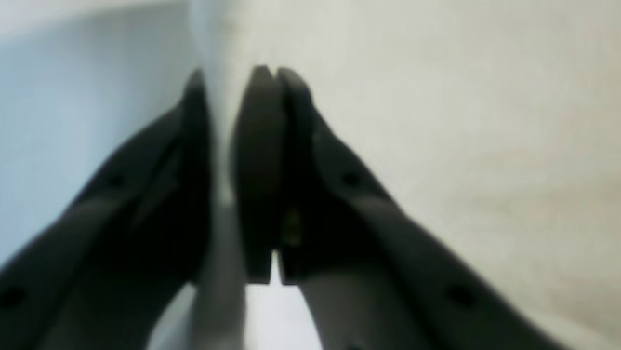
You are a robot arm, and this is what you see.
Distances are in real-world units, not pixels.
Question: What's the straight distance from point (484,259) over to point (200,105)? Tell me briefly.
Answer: The Euclidean distance from point (484,259) to point (200,105) measures 4.2 inches.

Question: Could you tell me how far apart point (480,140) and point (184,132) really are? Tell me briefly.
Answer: The estimated distance from point (184,132) to point (480,140) is 4.0 inches.

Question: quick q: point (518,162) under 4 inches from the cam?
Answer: No

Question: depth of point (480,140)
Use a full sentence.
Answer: In this image, the depth of point (480,140) is roughly 6.4 inches.

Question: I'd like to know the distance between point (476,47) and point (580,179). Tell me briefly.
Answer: Point (476,47) and point (580,179) are 2.1 inches apart.

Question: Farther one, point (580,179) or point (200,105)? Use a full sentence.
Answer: Comparing point (580,179) with point (200,105), the object at greater depth is point (580,179).

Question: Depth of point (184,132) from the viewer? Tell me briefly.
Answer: Along the camera's viewing axis, point (184,132) is 3.7 inches out.

